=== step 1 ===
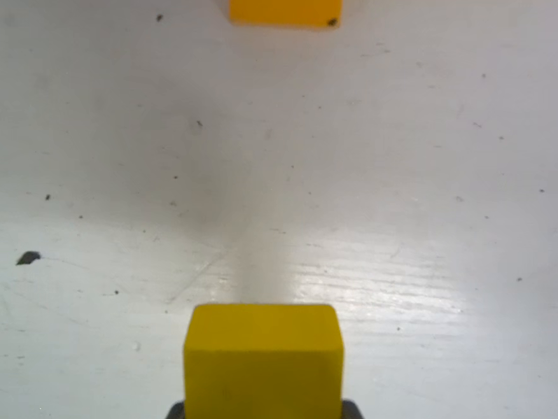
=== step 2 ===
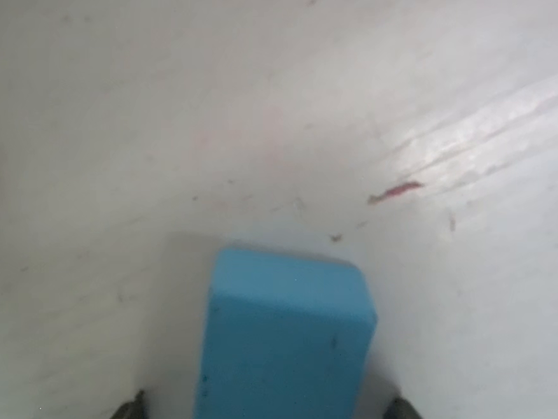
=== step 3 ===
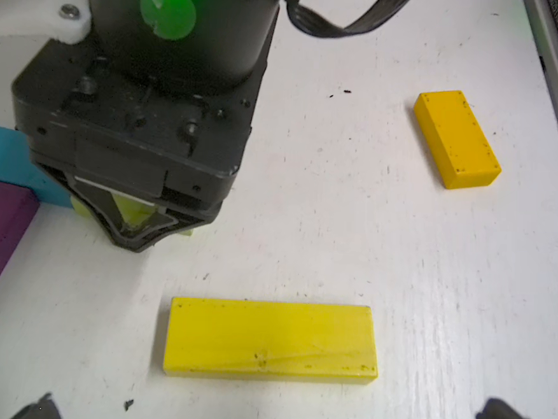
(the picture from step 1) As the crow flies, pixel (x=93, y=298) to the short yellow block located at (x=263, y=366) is ninety-one millimetres.
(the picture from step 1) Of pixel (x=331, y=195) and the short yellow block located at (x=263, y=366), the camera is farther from pixel (x=331, y=195).
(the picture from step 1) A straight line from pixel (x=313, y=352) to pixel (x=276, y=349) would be seven millimetres long.
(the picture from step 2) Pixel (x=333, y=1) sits sixty-five millimetres from the camera.
